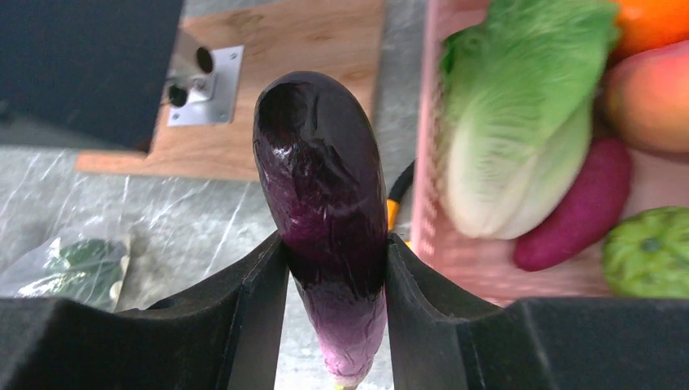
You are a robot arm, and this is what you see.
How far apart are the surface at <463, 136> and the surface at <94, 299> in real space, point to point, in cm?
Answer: 46.2 cm
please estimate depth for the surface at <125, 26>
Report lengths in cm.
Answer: 8.2 cm
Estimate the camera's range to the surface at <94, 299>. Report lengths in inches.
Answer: 16.7 in
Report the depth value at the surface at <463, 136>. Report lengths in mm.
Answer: 229 mm
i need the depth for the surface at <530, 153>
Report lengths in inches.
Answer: 8.2 in
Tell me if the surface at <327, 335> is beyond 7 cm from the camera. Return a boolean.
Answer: True
